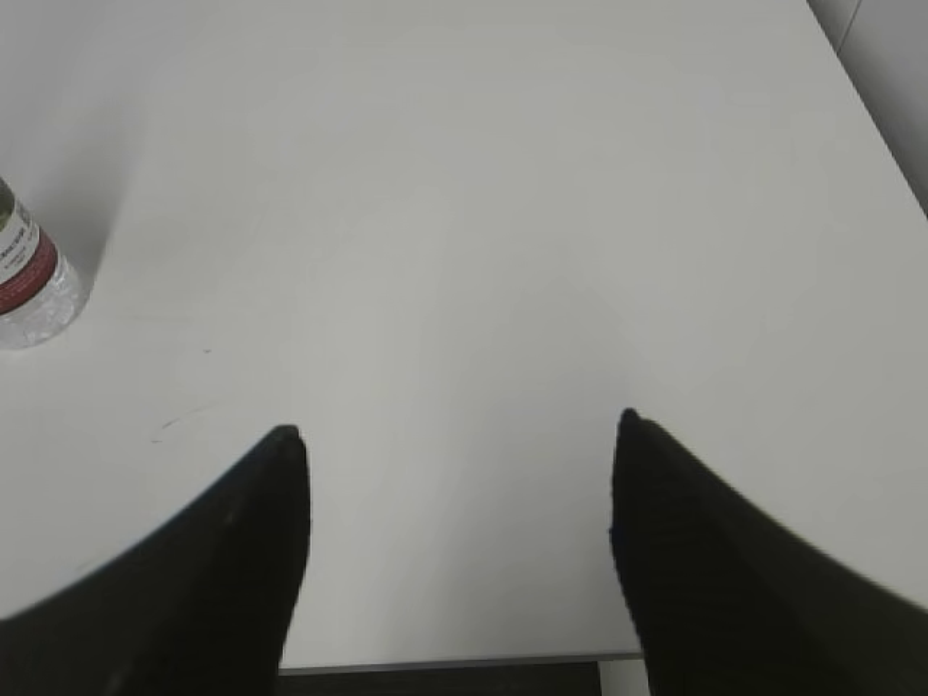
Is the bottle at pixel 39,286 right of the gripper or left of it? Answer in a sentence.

Relative to the end effector, the bottle at pixel 39,286 falls on the left.

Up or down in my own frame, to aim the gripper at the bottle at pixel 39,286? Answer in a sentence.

In gripper coordinates, the vertical direction toward the bottle at pixel 39,286 is down.

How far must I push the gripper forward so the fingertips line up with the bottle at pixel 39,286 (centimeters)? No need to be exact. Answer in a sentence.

Along the gripper's pointing direction, the bottle at pixel 39,286 lies ahead of the fingertips by 26 centimeters.

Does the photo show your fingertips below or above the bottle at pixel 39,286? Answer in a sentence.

In the photo, the fingertips are below the bottle at pixel 39,286.

